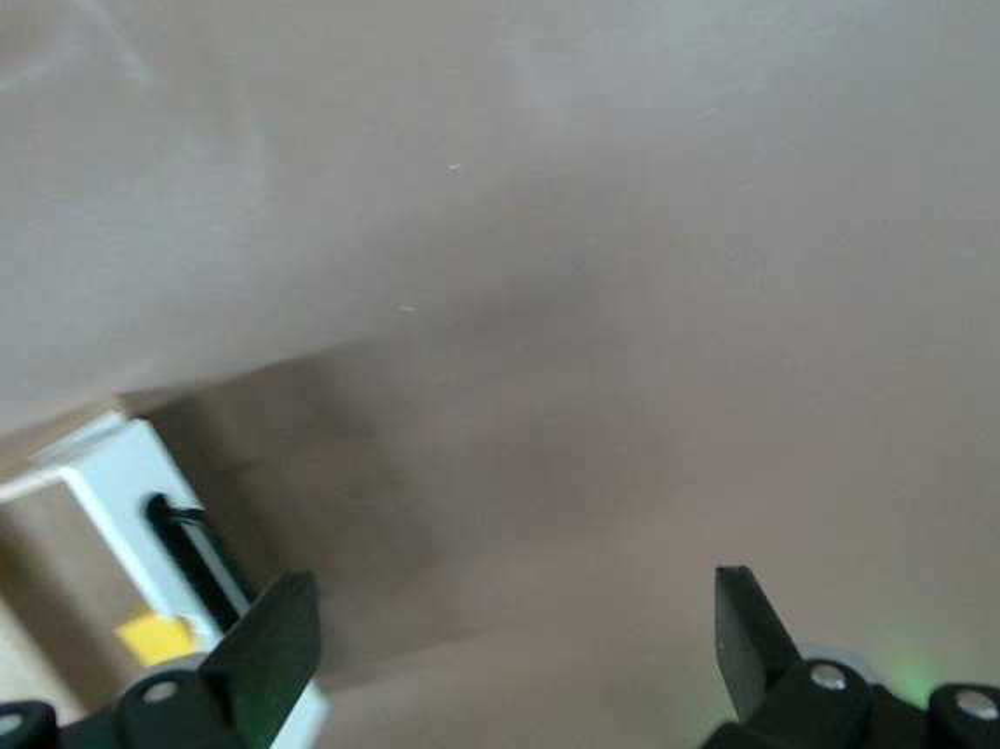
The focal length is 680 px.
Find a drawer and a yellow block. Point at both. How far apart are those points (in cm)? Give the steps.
Drawer: at (87, 481), depth ≈ 48.1 cm
Yellow block: at (155, 634), depth ≈ 53.6 cm
Offset in the image plane ≈ 13.6 cm
Depth offset = 53.6 - 48.1 = 5.5 cm
Total distance = sqrt(offset in the image plane^2 + depth offset^2) = sqrt(13.6^2 + 5.5^2) = 14.7 cm
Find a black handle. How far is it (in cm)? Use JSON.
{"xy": [202, 560], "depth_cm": 54.6}
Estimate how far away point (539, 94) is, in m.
0.551
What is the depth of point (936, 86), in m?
0.517
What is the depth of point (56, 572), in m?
0.607
